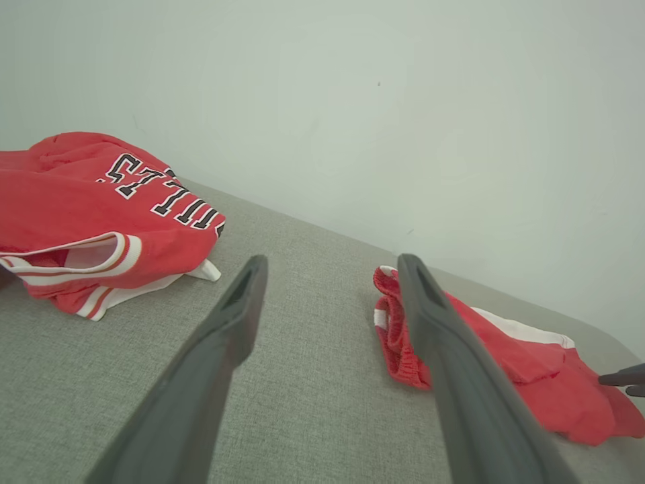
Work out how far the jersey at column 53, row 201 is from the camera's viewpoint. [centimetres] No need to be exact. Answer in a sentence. From where the picture was taken, the jersey at column 53, row 201 is about 26 cm away.
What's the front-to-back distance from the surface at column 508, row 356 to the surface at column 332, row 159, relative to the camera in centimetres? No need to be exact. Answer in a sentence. The front-to-back separation from the surface at column 508, row 356 back to the surface at column 332, row 159 is 34 cm.
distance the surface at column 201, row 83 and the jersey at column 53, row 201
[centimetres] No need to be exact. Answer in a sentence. The real-world distance between the surface at column 201, row 83 and the jersey at column 53, row 201 is approximately 44 cm.
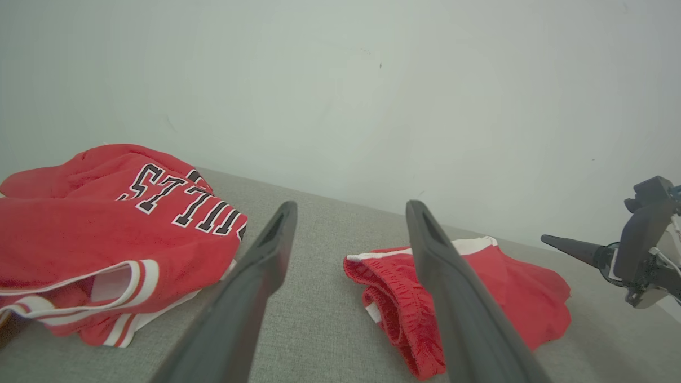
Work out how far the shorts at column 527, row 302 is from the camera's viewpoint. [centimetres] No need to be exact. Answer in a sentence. From where the picture was taken, the shorts at column 527, row 302 is about 32 cm away.
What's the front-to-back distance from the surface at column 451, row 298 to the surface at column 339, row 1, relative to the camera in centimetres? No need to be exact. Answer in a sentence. The front-to-back separation from the surface at column 451, row 298 back to the surface at column 339, row 1 is 46 cm.
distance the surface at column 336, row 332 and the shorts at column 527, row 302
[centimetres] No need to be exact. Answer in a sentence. The real-world distance between the surface at column 336, row 332 and the shorts at column 527, row 302 is approximately 25 cm.
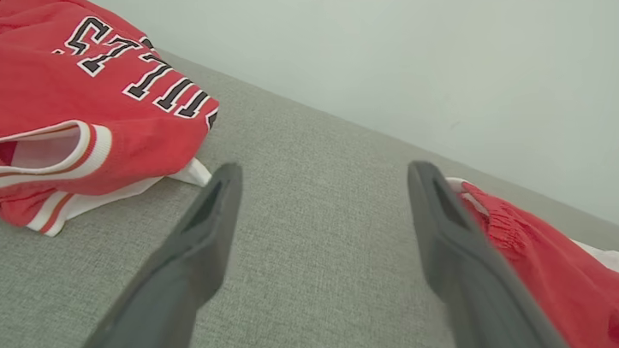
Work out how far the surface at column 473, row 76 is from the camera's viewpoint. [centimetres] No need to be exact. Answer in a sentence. From where the picture was taken, the surface at column 473, row 76 is about 64 cm away.
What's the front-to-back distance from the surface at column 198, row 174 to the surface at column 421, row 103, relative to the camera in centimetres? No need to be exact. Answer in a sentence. The front-to-back separation from the surface at column 198, row 174 back to the surface at column 421, row 103 is 38 cm.
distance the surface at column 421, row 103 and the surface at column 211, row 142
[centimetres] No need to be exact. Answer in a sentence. The real-world distance between the surface at column 421, row 103 and the surface at column 211, row 142 is approximately 43 cm.
